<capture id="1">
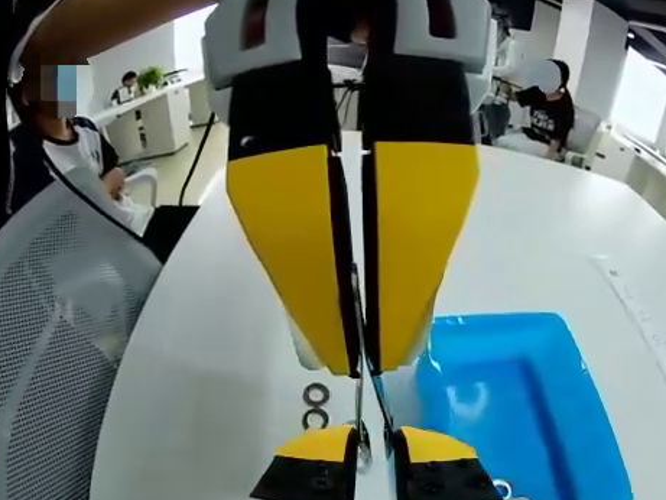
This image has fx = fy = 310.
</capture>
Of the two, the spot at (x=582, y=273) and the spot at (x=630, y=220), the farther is the spot at (x=630, y=220).
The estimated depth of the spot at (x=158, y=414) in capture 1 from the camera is 183 mm.
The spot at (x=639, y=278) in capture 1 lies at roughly 294 mm from the camera.
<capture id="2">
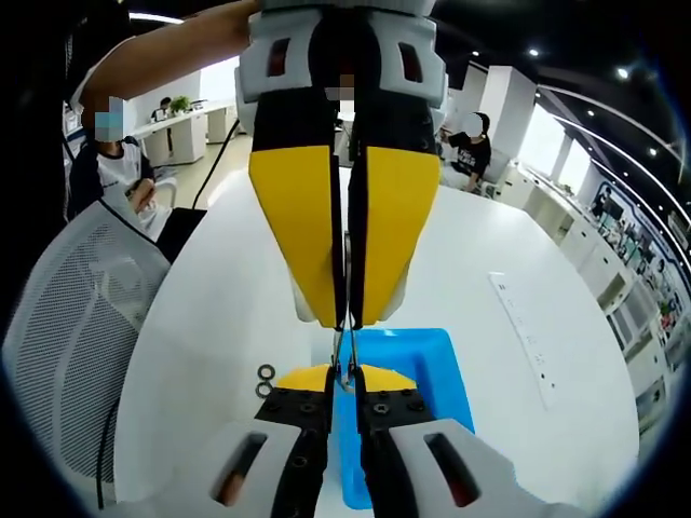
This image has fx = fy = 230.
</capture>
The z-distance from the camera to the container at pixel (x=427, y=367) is 236 mm.
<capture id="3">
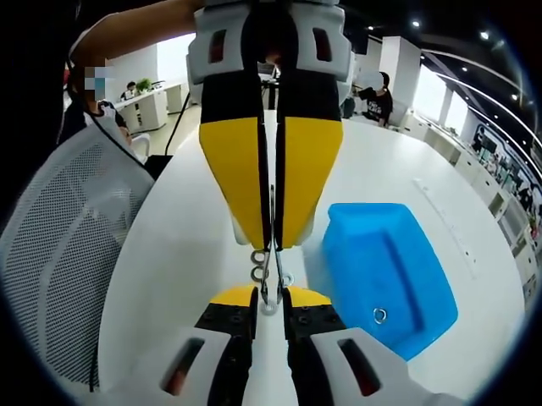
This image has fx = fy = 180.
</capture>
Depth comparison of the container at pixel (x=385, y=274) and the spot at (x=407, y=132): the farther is the spot at (x=407, y=132).
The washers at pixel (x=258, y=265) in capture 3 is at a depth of 181 mm.
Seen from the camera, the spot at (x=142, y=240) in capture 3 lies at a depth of 184 mm.
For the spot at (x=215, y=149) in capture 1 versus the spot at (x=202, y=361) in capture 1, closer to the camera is the spot at (x=202, y=361) in capture 1.
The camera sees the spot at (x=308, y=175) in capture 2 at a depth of 52 mm.
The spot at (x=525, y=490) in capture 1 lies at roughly 124 mm from the camera.
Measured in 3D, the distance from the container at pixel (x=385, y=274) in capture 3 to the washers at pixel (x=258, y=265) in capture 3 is 151 mm.
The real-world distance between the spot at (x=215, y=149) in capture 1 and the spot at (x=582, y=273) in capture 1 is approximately 3101 mm.
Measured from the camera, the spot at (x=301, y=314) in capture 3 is 73 mm away.
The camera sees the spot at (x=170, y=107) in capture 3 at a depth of 2956 mm.
